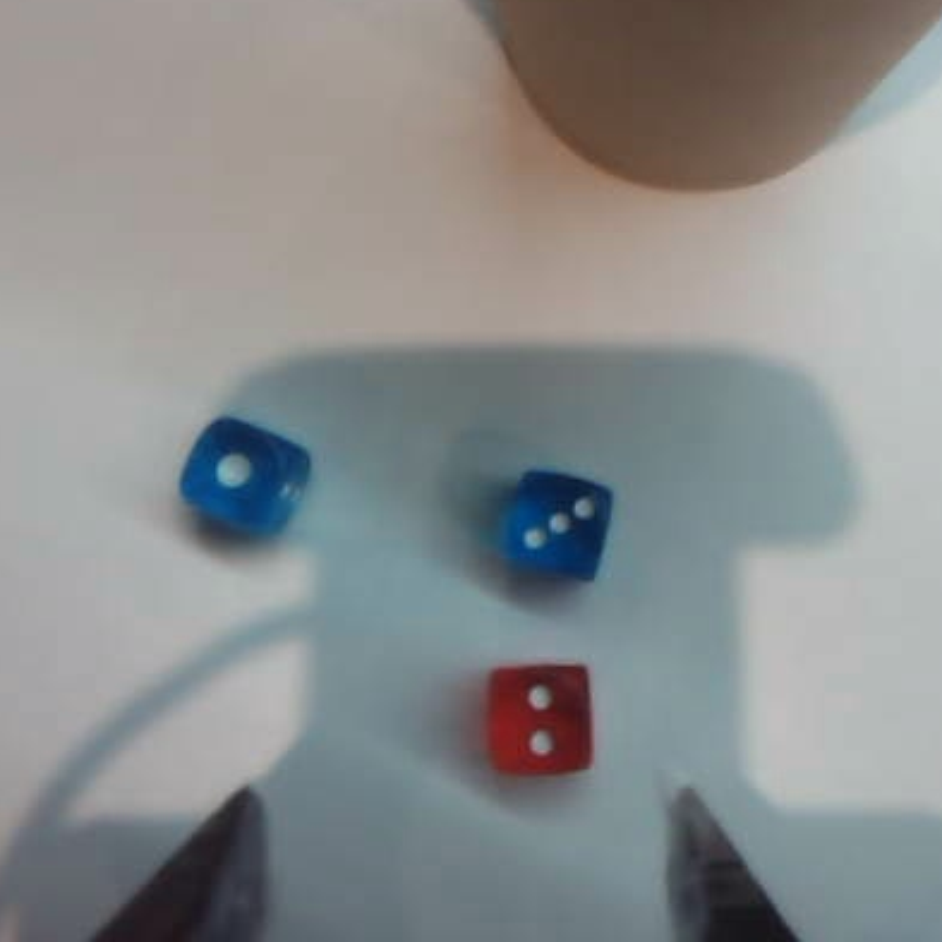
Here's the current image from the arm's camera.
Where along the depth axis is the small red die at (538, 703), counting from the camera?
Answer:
Close to 0.126 metres.
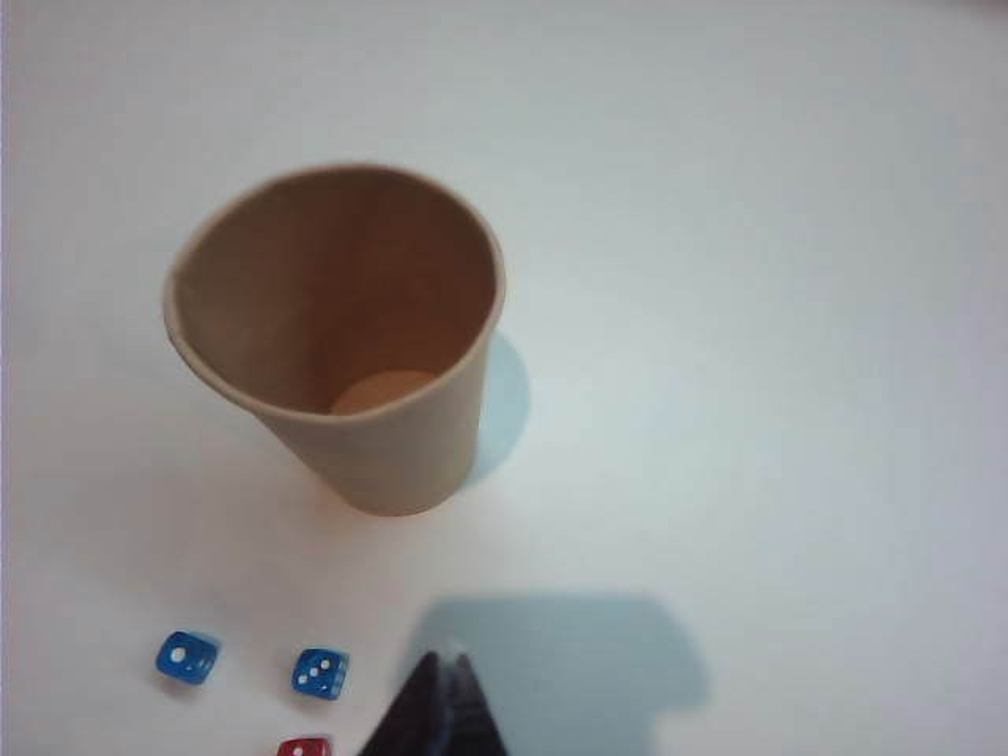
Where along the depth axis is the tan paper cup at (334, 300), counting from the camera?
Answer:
Close to 0.216 metres.
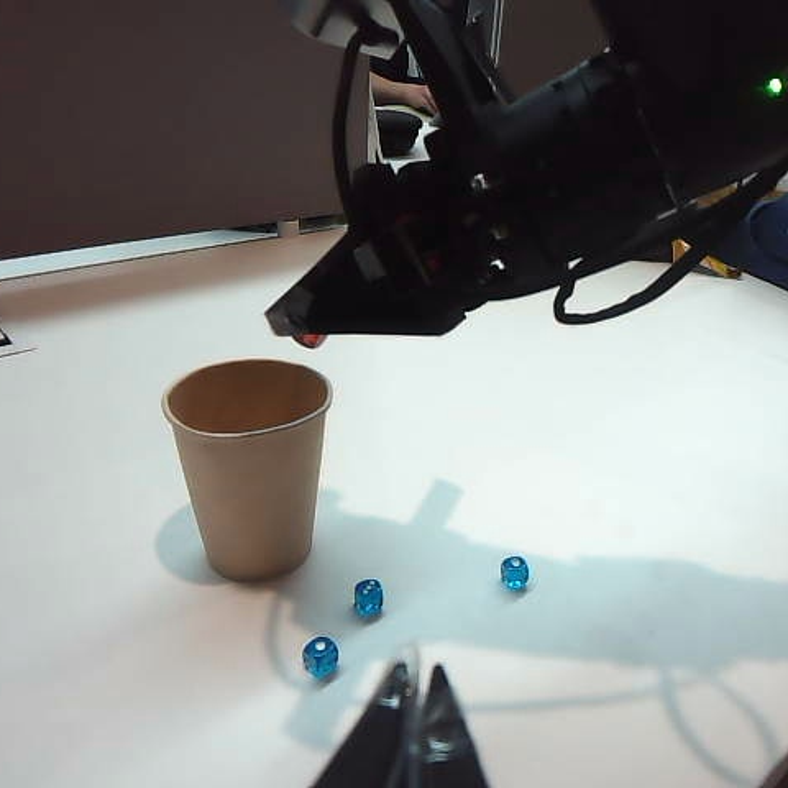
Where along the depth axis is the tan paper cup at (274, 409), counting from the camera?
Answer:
Close to 0.392 metres.
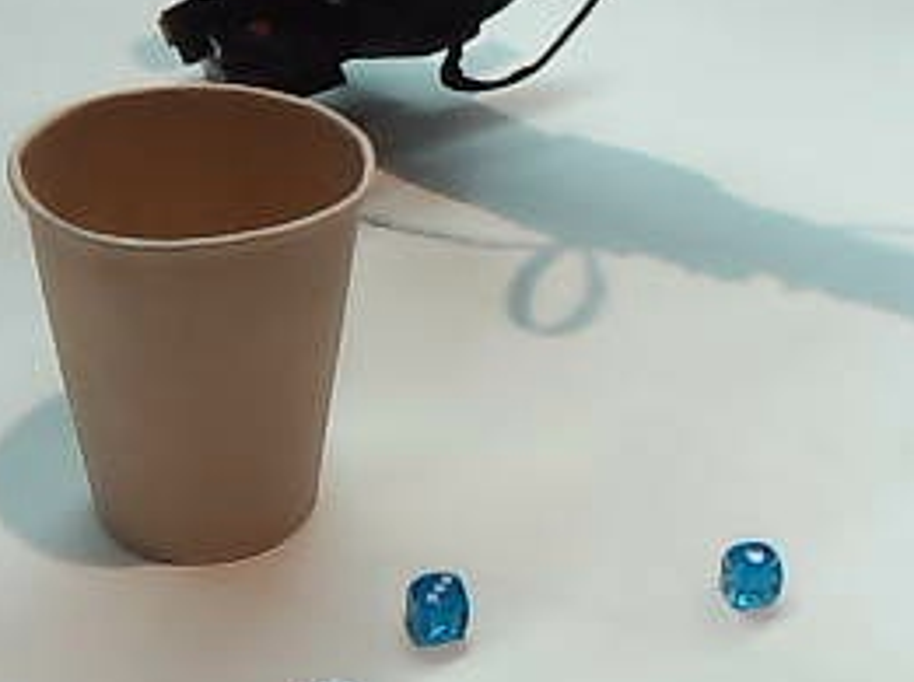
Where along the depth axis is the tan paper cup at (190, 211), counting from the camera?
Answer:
Close to 0.382 metres.
